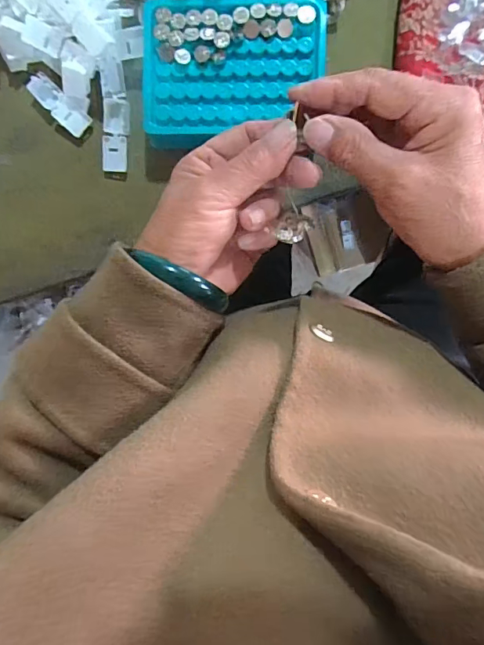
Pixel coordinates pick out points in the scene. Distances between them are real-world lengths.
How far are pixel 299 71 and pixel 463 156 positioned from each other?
0.514ft

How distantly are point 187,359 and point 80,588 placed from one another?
13.8 centimetres

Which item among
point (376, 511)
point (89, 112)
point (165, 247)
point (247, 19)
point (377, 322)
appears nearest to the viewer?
point (376, 511)

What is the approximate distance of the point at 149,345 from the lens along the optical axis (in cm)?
25.0

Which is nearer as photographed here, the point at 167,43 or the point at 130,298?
the point at 130,298

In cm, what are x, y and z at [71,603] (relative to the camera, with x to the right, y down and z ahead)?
(-5.5, 9.1, 14.5)

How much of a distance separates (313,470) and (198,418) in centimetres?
5.5

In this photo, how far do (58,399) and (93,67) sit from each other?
25.4 cm

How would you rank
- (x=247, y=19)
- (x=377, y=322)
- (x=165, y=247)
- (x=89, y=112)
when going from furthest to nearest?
(x=89, y=112) → (x=247, y=19) → (x=377, y=322) → (x=165, y=247)

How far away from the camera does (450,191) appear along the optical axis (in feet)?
0.696

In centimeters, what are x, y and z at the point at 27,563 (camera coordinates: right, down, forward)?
(-7.0, 7.8, 14.6)

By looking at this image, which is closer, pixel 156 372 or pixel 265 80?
pixel 156 372

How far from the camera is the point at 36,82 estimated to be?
345 millimetres

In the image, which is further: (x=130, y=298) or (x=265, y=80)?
(x=265, y=80)

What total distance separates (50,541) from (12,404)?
12.7cm

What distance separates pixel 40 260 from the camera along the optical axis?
0.371 metres

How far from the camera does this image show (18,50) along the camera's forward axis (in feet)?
1.094

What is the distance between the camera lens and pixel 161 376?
263mm

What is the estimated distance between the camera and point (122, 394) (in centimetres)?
24.8

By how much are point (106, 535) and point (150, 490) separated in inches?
0.88

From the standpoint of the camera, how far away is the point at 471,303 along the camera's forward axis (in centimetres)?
23.8

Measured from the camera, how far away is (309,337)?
0.242 meters

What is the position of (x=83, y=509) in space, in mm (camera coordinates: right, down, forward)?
(-57, 67, 161)
